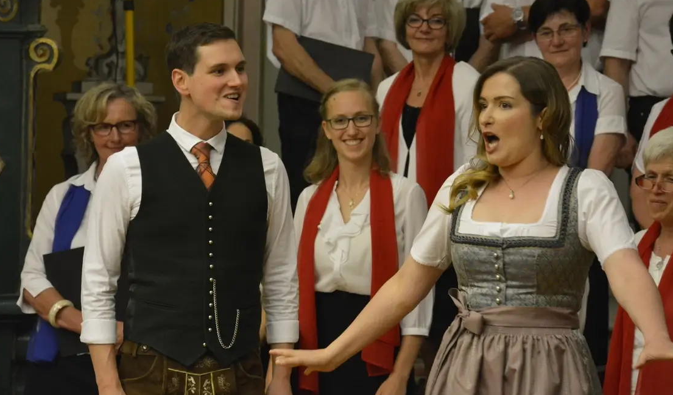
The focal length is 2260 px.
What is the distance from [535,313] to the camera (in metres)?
4.51

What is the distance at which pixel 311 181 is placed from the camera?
7.20m

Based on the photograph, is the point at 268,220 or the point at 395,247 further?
the point at 395,247

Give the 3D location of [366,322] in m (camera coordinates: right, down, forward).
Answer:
(0.06, 0.27, 4.81)

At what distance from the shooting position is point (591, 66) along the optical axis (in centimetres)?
803

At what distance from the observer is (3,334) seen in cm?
788

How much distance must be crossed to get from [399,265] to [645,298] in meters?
2.55

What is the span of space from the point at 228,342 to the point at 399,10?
308cm

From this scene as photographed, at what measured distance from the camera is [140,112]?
23.4ft

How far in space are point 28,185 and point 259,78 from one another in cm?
215

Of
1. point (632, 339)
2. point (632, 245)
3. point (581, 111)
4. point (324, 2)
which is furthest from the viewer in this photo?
point (324, 2)

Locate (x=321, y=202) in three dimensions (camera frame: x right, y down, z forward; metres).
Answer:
(-0.05, 0.01, 6.90)

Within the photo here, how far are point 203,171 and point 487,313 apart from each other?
842mm

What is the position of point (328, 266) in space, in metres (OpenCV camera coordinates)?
(-0.02, 0.20, 6.67)

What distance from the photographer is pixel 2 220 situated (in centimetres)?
788

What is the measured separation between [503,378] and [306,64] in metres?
4.52

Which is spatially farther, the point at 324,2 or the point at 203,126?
the point at 324,2

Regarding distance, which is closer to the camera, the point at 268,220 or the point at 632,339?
the point at 268,220

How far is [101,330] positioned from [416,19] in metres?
3.09

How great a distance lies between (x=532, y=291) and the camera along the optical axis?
4519mm

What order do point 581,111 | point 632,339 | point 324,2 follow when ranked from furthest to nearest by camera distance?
point 324,2, point 581,111, point 632,339

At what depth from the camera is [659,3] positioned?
828cm

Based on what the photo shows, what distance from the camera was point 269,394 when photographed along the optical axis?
5.31m
